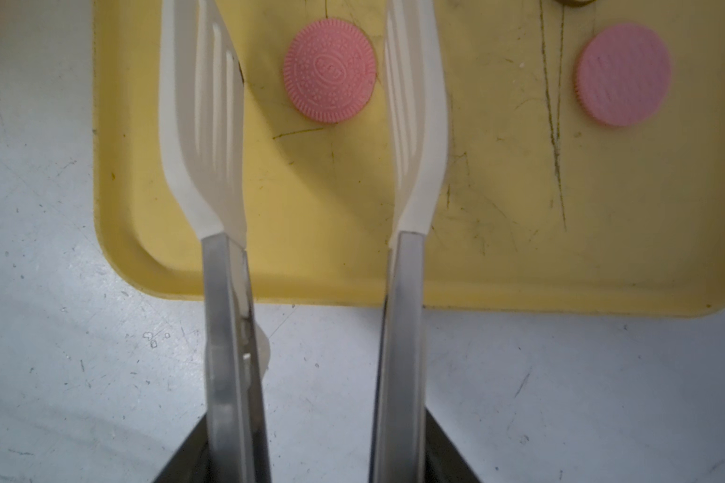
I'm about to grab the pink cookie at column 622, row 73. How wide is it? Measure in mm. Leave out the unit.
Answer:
46
